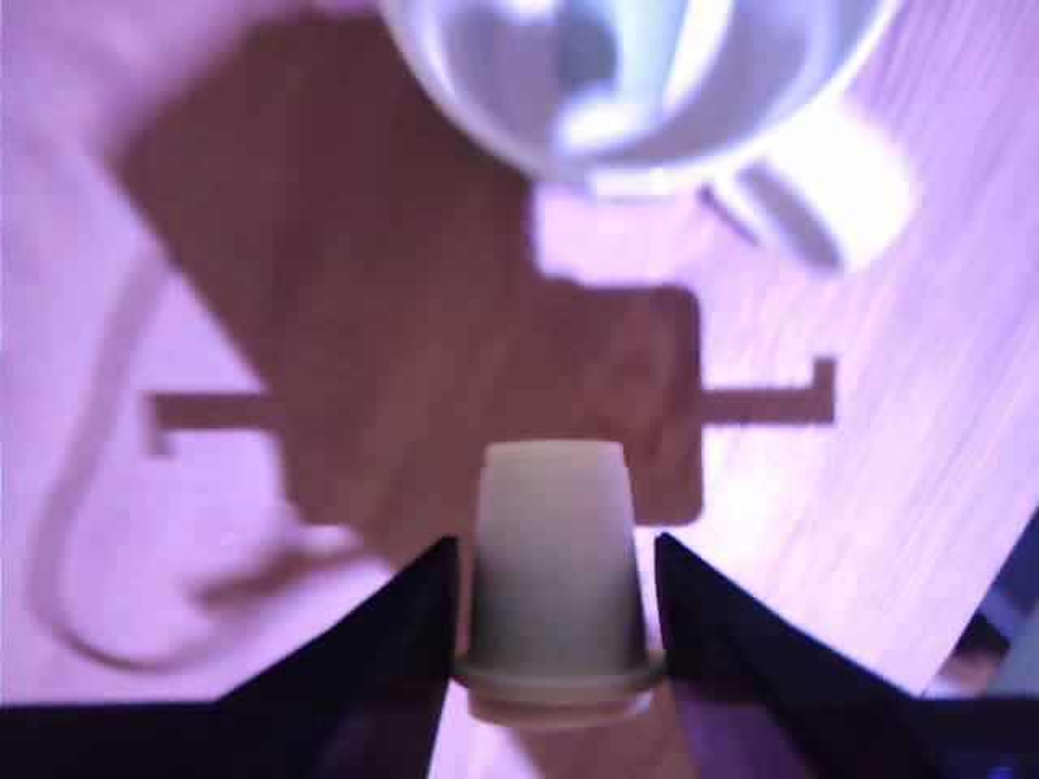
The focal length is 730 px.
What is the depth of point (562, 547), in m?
0.111
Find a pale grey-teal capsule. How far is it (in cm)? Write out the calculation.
Pixel: (552, 575)
Endpoints: (558, 440), (558, 727)
Apparent size = 727 - 440 = 287 px
True size ~ 4.4 cm
Distance from the camera = focal length * true size / apparent size = 730 * 4.4 / 287 = 11.2 cm
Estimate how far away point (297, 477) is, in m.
0.208
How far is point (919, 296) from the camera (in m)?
0.189
